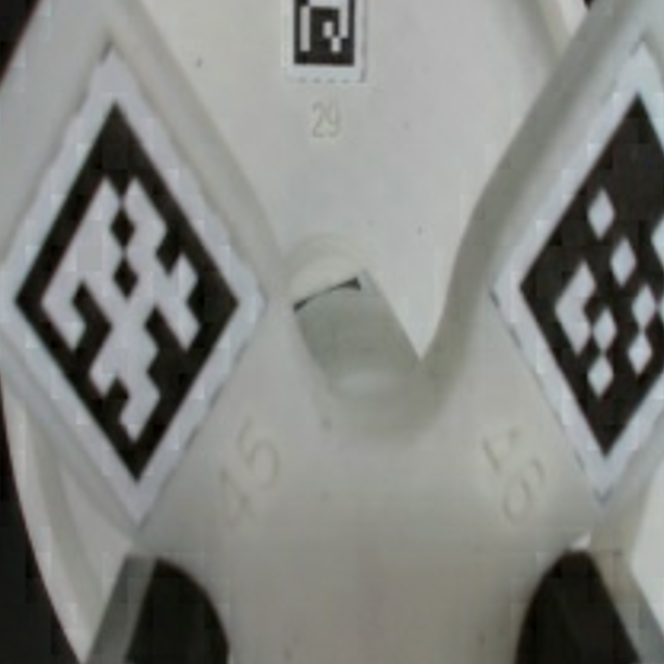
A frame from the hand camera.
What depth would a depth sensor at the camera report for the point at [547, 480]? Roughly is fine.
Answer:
roughly 63 mm
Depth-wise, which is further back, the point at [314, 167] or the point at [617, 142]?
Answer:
the point at [314, 167]
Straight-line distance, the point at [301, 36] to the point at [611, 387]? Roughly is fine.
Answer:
roughly 122 mm
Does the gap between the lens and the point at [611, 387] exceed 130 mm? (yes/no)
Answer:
no
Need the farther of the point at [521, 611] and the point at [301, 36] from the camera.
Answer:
the point at [301, 36]
